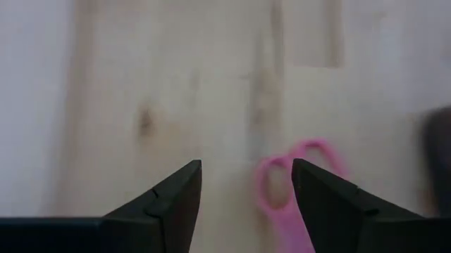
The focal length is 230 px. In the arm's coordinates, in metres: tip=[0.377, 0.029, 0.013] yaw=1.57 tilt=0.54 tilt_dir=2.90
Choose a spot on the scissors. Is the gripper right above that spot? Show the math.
Scissors: at (285, 217)
Where the gripper would land: (238, 168)
Error right in the picture ~ 0.028 m
Error up in the picture ~ -0.029 m
Picture right, in the arm's axes = (cos(yaw), sin(yaw)) = (cos(1.57), sin(1.57)) = (0.001, 1.000)
Picture up, in the arm's axes = (-sin(yaw), cos(yaw)) = (-1.000, 0.001)
Move = error right * picture right + error up * picture up = 0.028 * (0.001, 1.000) + (-0.029) * (-1.000, 0.001) = (0.029, 0.028) m
New position = tip + move = (0.377, 0.029) + (0.029, 0.028) = (0.406, 0.057) m
Distance to move = sqrt(0.029**2 + 0.028**2) = 0.040 m
Lined up (within 0.02 m)? 0.040 >= 0.02, so no
